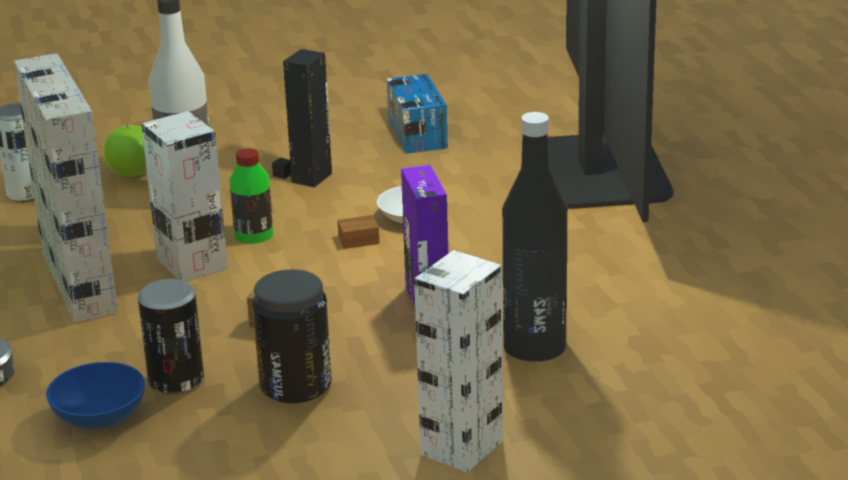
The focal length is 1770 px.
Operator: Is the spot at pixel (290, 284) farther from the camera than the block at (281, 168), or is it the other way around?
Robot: the block at (281, 168)
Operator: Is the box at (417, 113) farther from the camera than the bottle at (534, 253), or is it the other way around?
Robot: the box
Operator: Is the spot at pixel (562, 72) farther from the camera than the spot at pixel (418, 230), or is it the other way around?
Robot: the spot at pixel (562, 72)
